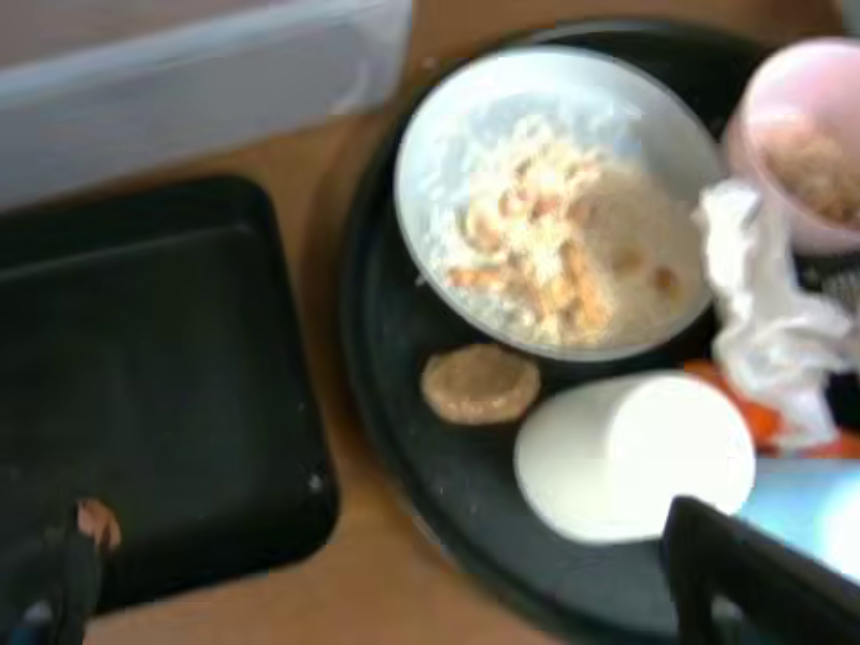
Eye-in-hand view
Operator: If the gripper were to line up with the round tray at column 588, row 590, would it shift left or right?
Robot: Right
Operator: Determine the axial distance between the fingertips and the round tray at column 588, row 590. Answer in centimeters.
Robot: 12.1 centimetres
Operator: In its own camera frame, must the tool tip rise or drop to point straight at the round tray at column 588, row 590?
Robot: Down
